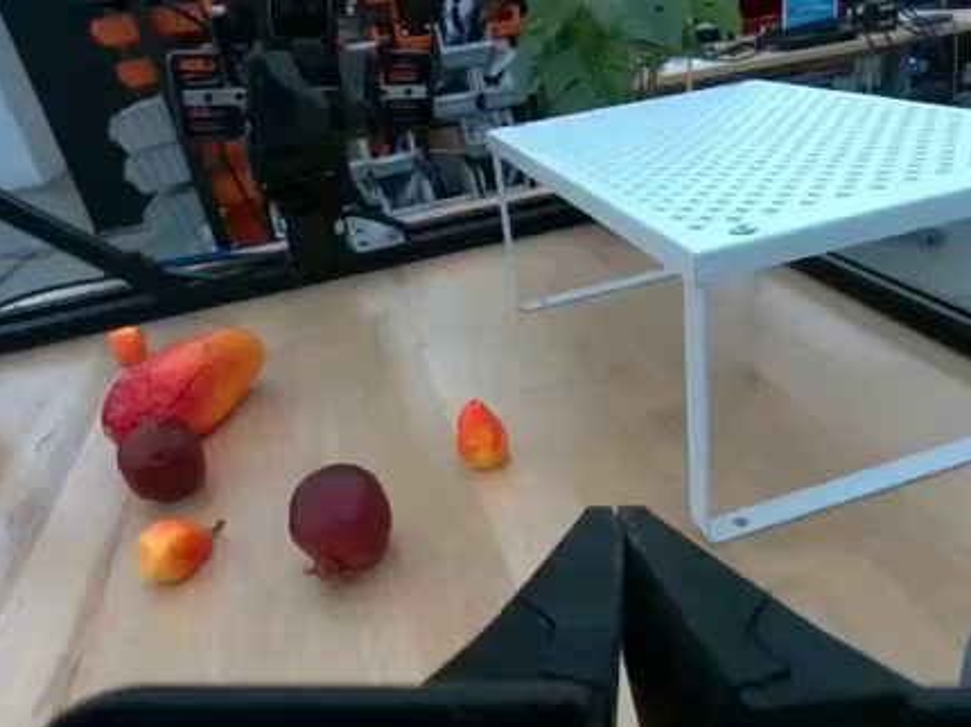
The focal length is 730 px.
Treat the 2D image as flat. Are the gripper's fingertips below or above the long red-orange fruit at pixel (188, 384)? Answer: Below
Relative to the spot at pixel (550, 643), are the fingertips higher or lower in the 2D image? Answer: Higher
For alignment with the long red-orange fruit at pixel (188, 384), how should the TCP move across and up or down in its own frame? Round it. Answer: Left 22 centimetres, down 8 centimetres
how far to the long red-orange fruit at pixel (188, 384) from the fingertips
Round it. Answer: About 40 centimetres
